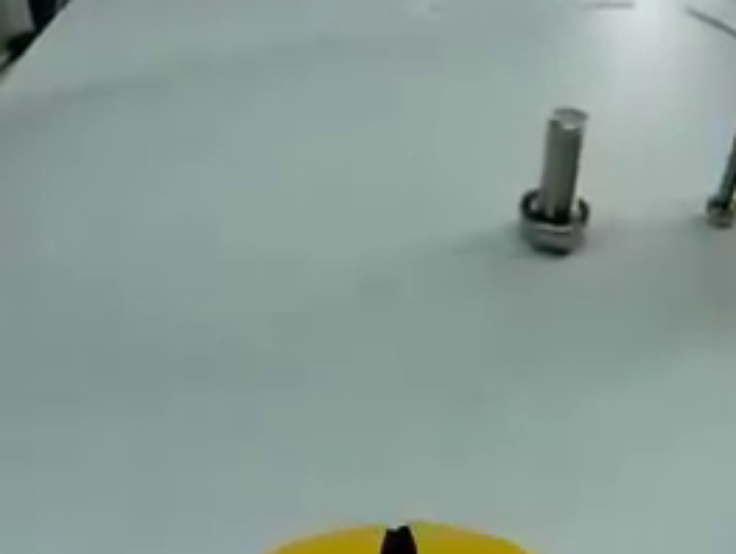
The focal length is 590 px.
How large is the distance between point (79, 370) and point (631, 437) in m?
0.231

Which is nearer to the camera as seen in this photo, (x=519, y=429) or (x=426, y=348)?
(x=519, y=429)

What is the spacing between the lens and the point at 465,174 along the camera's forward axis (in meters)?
0.337

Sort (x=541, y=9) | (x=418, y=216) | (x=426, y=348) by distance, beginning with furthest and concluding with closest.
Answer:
(x=541, y=9) > (x=418, y=216) > (x=426, y=348)

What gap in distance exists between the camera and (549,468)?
19.4 cm

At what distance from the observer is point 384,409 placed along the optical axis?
0.720ft

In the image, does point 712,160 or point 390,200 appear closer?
point 390,200

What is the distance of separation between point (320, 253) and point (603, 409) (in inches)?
5.99

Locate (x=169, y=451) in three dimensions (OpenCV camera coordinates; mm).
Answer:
(-75, 66, 209)

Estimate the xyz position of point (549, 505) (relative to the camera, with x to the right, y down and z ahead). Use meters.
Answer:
(0.061, 0.078, 0.183)

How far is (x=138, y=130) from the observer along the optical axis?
1.347 ft

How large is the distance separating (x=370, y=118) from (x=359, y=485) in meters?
0.270

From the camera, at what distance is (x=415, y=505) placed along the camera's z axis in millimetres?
188

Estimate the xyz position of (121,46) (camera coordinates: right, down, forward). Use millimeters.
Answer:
(-276, -255, 584)

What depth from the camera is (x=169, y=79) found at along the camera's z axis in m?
0.483

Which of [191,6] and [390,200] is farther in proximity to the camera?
[191,6]

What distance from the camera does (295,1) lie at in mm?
650

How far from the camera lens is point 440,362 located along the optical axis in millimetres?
234

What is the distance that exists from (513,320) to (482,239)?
0.057m

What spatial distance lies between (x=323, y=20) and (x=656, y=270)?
45.1 centimetres

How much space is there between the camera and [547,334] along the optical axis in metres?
0.242

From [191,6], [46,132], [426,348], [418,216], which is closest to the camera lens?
[426,348]

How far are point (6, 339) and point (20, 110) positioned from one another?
326 mm
